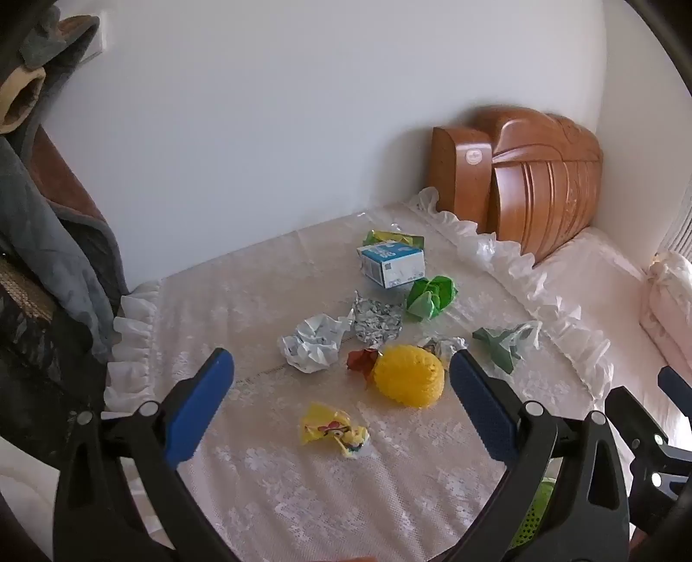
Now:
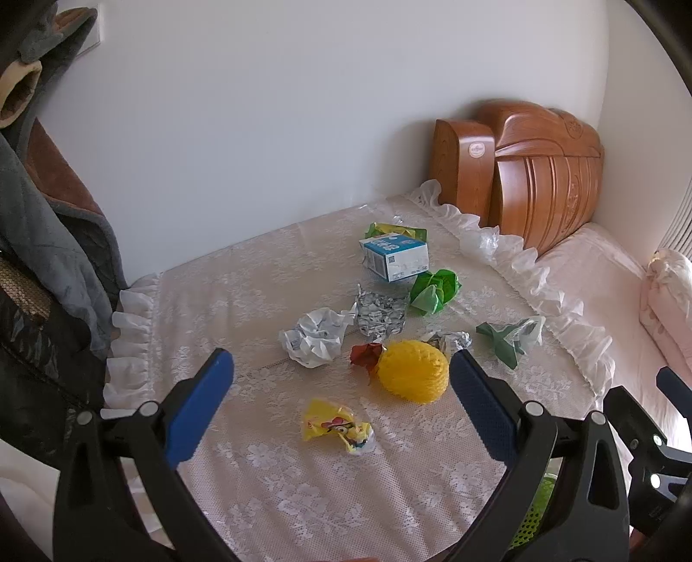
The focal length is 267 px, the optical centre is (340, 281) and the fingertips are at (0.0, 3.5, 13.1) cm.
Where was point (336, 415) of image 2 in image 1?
[333, 419]
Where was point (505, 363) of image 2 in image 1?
[501, 368]
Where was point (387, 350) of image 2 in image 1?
[383, 356]
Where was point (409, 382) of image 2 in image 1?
[405, 387]
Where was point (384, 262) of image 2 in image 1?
[381, 269]
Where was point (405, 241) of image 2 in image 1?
[401, 248]
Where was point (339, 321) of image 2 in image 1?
[336, 327]
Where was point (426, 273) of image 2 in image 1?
[423, 279]
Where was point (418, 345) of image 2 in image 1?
[414, 350]
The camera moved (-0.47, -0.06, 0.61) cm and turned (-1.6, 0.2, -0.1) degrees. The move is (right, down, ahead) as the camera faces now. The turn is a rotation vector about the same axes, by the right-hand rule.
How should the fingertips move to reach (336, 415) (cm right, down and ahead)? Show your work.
In image 1: (333, 419)
Lens distortion: small
Without the rotation = (333, 419) rotated by (1.6, -0.2, 0.1) degrees = (332, 410)
Shift in y = 410 − 415 = -5 px, too small to triangulate
Depth ≈ 23.8 cm
Right of the camera ≈ -0.4 cm
Down from the camera ≈ 13.1 cm
Offset = (right, down, depth) − fingertips = (-0.4, 13.1, 23.8) − (0.0, 3.5, 13.1) = (-0.4, 9.6, 10.7) cm
Between the fingers? no
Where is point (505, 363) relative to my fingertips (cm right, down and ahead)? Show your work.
In image 1: (501, 368)
Lens distortion: too large to triangulate
Depth ≈ 26.9 cm
Right of the camera ≈ 20.0 cm
Down from the camera ≈ 9.9 cm
Offset = (right, down, depth) − fingertips = (20.0, 9.9, 26.9) − (0.0, 3.5, 13.1) = (20.0, 6.4, 13.8) cm
Between the fingers? no
